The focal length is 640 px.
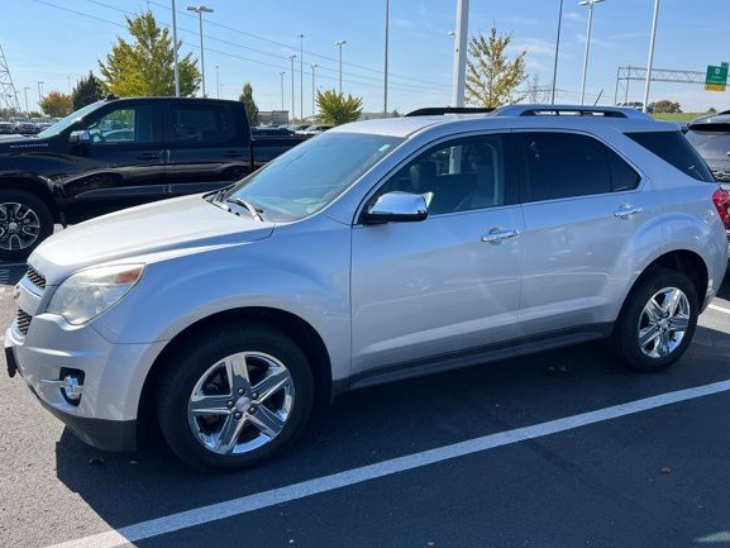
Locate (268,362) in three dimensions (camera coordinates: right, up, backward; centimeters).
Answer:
(-49, -45, -326)

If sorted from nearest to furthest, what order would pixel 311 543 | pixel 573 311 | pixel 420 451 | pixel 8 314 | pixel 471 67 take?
pixel 311 543 < pixel 420 451 < pixel 573 311 < pixel 8 314 < pixel 471 67

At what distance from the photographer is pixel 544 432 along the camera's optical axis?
3.78 meters

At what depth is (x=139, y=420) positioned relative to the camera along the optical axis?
3.13 meters

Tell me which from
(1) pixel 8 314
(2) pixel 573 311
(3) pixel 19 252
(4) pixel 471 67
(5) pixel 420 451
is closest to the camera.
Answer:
(5) pixel 420 451

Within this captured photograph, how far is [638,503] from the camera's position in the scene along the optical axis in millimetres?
3080

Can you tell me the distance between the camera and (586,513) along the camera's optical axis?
3000 mm

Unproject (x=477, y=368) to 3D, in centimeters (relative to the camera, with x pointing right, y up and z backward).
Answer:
(83, -70, -474)

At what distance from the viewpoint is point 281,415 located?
3.36 meters

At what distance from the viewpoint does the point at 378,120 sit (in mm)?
4357

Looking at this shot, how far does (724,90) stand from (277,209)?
166 feet

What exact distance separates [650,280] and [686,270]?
1.70 ft

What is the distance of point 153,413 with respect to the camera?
3.28 metres

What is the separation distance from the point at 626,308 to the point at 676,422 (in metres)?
0.85

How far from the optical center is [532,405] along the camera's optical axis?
13.6 ft

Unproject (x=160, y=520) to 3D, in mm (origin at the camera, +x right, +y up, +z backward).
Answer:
(-927, -1115, -2924)

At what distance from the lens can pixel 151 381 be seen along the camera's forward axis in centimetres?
309

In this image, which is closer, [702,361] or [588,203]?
[588,203]

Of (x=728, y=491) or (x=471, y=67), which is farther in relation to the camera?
(x=471, y=67)

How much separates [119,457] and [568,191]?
3091mm

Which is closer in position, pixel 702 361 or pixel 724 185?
pixel 702 361

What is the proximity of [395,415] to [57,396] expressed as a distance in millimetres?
1907

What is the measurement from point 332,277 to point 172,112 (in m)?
5.97
